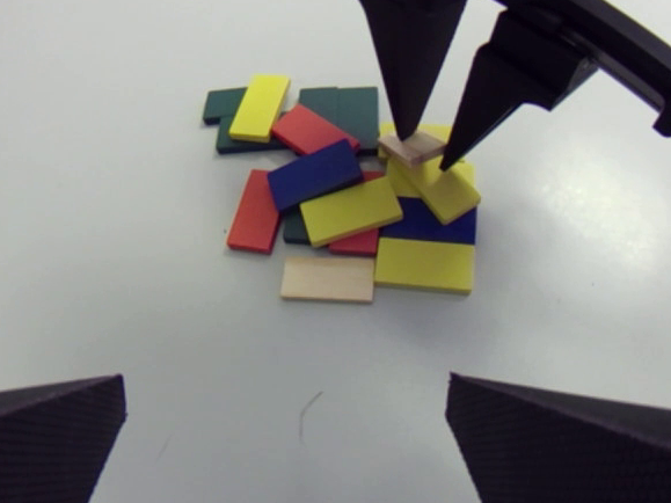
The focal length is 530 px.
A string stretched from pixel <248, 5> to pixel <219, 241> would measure 17.9 cm.
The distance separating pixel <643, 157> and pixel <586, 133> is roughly 3.4 cm.
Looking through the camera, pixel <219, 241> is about 24.7 cm away.
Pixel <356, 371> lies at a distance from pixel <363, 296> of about 3.2 cm.
